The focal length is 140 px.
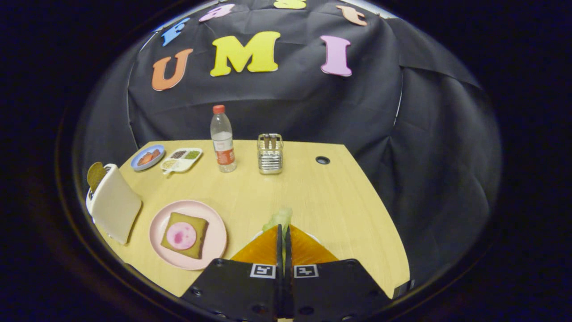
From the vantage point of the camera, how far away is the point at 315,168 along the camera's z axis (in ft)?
1.65

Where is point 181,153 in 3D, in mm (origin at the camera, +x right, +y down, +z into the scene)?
(-466, -50, 483)

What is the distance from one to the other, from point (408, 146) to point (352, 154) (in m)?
0.36

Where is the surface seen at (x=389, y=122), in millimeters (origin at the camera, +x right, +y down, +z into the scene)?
(562, -268, 642)

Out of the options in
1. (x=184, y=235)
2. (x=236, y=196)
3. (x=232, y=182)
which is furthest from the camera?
(x=232, y=182)

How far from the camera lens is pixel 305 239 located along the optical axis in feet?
0.35

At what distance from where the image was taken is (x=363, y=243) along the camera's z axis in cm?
24.9

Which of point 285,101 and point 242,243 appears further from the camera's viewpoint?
point 285,101

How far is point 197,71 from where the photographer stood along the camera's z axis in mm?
485

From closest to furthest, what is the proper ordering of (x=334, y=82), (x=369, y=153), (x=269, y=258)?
(x=269, y=258)
(x=334, y=82)
(x=369, y=153)

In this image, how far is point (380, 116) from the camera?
64.4cm

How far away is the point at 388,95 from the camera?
0.55 m

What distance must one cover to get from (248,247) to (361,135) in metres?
0.82

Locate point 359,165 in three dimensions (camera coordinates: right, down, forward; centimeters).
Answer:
(43.7, 1.3, 83.4)

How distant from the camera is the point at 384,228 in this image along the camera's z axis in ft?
0.92

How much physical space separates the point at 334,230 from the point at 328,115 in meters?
0.64

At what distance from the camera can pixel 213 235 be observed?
235 millimetres

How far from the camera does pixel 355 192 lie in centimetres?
40.8

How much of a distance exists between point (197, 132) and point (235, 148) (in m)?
0.35

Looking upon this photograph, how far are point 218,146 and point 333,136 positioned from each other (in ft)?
2.02

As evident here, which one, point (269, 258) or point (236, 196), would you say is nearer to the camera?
point (269, 258)

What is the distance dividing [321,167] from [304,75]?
1.677 feet

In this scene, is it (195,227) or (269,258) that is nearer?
(269,258)
